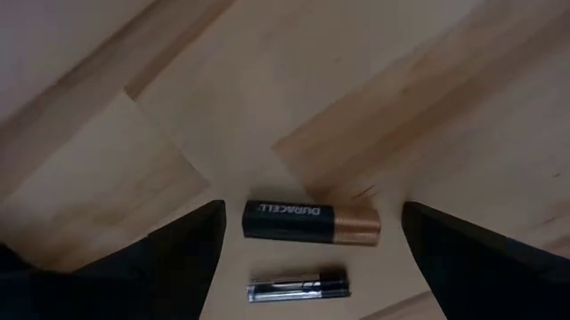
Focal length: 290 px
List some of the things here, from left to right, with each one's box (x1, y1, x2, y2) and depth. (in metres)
- black copper battery: [242, 200, 381, 246]; 0.101 m
- black copper battery: [247, 271, 351, 303]; 0.116 m

